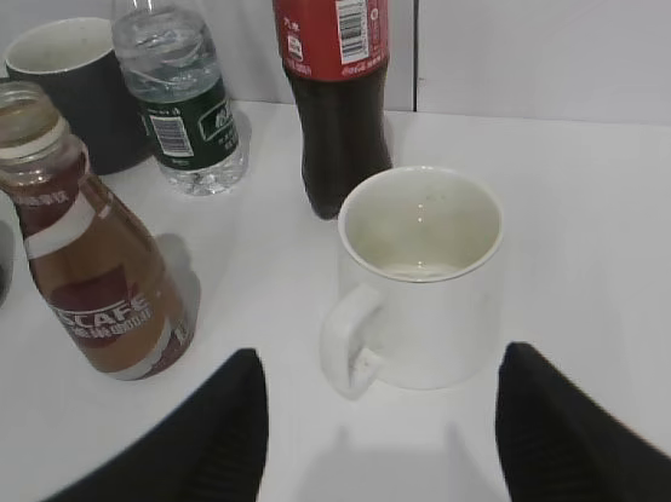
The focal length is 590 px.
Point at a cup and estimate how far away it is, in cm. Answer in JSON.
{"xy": [413, 323], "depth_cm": 26.8}
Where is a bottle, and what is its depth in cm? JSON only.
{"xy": [98, 269], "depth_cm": 26.1}
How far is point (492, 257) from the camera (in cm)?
26.4
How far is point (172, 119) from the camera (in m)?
0.366
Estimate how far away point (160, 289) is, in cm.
29.2
